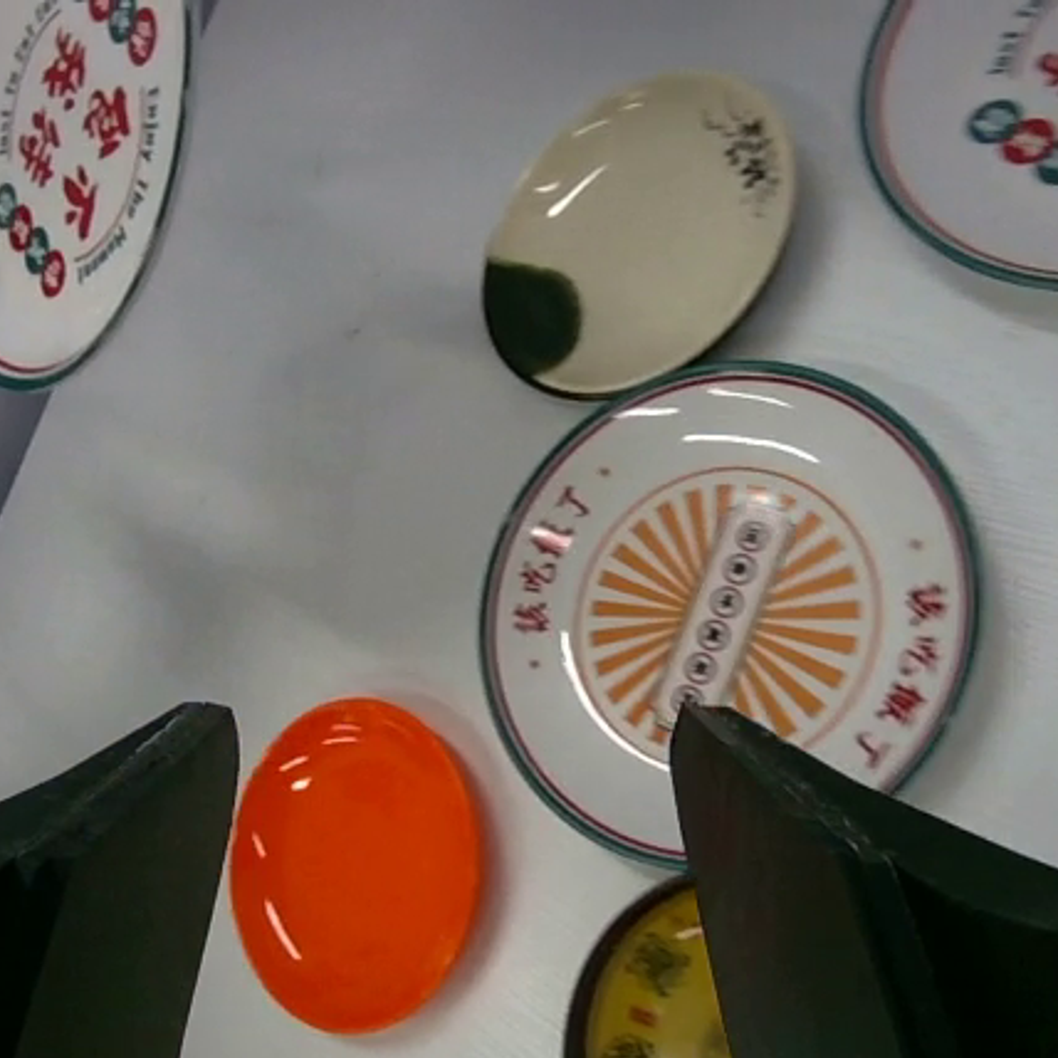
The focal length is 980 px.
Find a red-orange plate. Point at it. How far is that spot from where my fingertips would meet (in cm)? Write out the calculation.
Where the fingertips would meet: at (451, 725), depth ~ 14.9 cm
Red-orange plate: at (357, 826), depth ~ 46.0 cm
Forward = object depth - fingertip depth = 46.0 - 14.9 = 31.1 cm
Right of the fingertips ~ -4.4 cm
Down from the fingertips ~ 9.1 cm
Distance = sqrt(forward**2 + right**2 + down**2) = sqrt(31.1**2 + (-4.4)**2 + 9.1**2) = 32.7 cm
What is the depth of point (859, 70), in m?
0.405
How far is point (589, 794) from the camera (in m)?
0.391
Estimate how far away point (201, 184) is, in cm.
67.3
